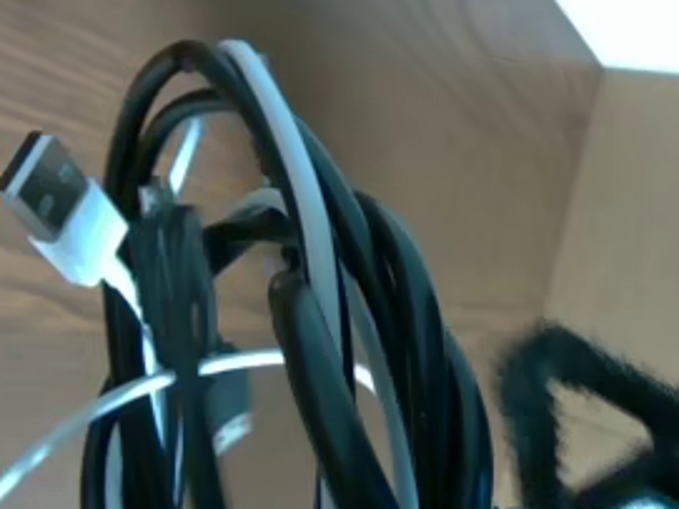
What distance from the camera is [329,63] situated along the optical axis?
504 mm

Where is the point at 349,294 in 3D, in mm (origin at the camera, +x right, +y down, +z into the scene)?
(2, 5, 100)

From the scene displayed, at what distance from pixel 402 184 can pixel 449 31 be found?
0.413 ft

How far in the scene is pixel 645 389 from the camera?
19.2 cm

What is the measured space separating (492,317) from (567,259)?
173 millimetres

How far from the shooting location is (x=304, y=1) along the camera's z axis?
0.474 m

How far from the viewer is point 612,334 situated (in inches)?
35.18

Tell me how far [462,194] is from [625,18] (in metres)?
0.267

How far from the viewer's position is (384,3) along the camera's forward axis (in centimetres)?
54.0

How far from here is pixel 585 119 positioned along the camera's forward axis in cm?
92.9

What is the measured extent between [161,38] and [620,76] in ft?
2.213

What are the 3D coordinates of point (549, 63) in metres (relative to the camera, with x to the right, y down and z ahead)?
(0.213, -0.192, 0.803)

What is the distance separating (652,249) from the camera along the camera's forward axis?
880 millimetres

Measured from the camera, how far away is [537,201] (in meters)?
0.857

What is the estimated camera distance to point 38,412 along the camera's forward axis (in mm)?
382

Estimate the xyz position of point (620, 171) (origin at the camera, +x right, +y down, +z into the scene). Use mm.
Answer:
(325, -96, 909)

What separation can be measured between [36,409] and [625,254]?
2.277 feet

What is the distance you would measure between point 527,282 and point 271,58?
50.6 centimetres
